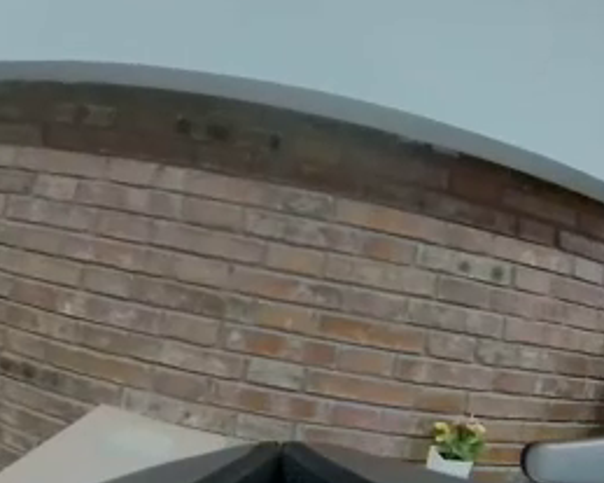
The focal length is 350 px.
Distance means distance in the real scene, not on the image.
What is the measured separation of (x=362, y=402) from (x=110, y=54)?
0.84 metres

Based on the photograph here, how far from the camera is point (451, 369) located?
0.70 metres

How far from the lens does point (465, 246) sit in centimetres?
73.4

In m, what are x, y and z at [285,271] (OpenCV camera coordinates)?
(-0.032, 0.060, 0.693)

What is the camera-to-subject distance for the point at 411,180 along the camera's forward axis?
2.419 ft

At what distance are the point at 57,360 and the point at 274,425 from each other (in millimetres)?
486

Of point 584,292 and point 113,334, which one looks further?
point 584,292

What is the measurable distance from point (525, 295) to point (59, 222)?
41.38 inches

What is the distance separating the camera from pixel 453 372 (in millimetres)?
701

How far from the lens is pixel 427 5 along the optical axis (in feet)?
2.05

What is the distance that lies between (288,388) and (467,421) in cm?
41.6

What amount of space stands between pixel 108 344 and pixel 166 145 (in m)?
0.43

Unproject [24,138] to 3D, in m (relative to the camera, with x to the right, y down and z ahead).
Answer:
(-0.638, -0.253, 0.672)

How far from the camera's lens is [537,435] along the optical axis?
0.71 m

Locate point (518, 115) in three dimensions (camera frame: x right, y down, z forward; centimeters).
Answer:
(42.2, -25.0, 62.0)

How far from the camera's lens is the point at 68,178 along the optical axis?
2.207 ft

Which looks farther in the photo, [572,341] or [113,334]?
[572,341]

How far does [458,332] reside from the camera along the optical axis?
712 mm

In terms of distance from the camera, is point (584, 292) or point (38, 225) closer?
point (38, 225)

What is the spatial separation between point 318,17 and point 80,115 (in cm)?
54.6

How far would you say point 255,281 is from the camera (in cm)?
68.5
